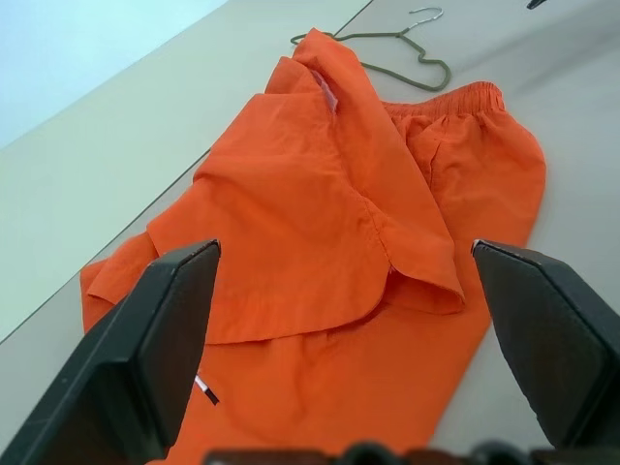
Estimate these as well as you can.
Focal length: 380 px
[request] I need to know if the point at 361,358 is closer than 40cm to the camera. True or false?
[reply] True
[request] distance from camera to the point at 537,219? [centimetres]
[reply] 24cm
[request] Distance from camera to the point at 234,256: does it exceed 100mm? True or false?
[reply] True
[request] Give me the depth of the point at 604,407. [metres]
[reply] 0.06m
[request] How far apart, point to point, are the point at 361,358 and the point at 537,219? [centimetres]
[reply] 14cm
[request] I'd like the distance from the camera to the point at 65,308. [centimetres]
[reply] 30cm
